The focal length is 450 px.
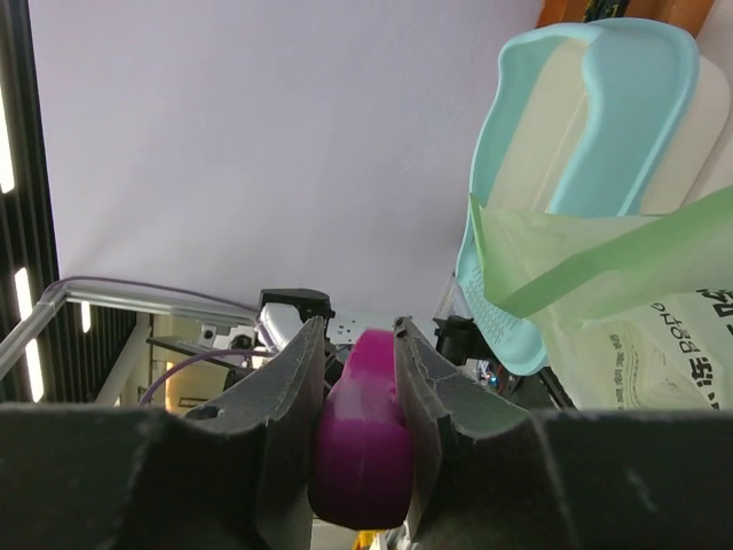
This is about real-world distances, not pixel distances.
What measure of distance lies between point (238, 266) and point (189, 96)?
386 mm

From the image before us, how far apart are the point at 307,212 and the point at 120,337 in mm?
4508

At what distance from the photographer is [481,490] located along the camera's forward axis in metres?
0.053

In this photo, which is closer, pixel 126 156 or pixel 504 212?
pixel 504 212

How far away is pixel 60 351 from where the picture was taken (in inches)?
146.01

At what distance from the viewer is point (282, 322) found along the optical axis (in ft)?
2.151

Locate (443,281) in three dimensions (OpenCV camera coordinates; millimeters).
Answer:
(197, 12, 1142)

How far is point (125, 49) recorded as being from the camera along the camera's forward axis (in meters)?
0.795

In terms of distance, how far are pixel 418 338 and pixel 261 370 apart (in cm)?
4.4

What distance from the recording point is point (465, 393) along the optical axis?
0.085 meters

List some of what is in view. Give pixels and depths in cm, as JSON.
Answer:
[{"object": "magenta scoop", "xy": [361, 448], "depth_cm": 9.0}]

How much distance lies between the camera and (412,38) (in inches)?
32.89

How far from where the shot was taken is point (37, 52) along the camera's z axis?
0.782 m

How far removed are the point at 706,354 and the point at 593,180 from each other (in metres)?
0.293

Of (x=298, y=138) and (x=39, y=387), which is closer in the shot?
(x=298, y=138)

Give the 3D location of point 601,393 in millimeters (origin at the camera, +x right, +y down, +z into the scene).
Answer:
(161, 80, 302)

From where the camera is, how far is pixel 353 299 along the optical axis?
114.8cm

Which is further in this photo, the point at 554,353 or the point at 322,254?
the point at 322,254
